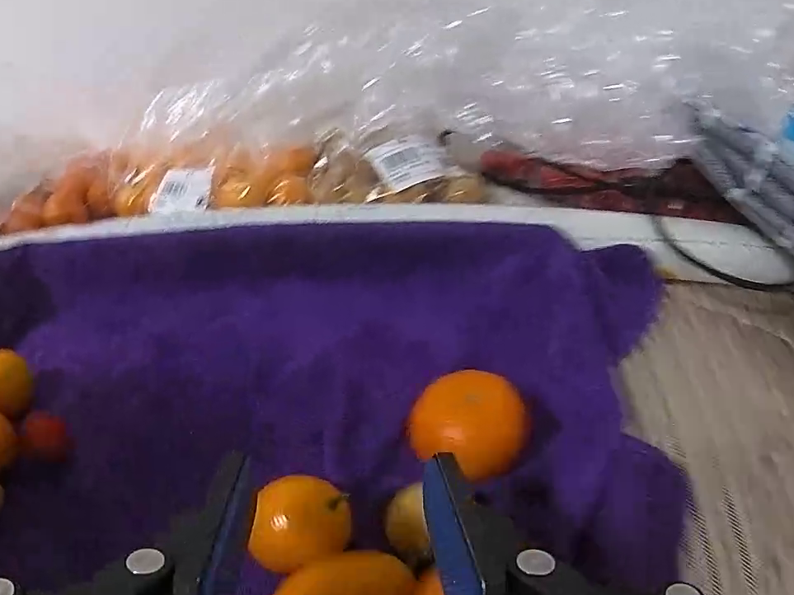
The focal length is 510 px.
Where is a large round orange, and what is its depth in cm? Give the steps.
Pixel: (467, 424)
Opposite edges: (416, 399), (526, 445)
Apparent size = √((526 − 416)² + (445 − 399)²) = 119 px
Actual size ≈ 4.0 cm
Distance from the camera = focal length × actual size ÷ apparent size = 510 × 4.0 ÷ 119 = 17.1 cm
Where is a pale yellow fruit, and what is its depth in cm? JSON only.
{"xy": [406, 523], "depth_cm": 14.2}
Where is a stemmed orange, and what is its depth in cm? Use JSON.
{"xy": [299, 523], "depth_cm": 14.0}
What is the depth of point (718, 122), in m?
0.211
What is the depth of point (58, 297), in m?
0.289
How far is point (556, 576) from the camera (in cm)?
7.1
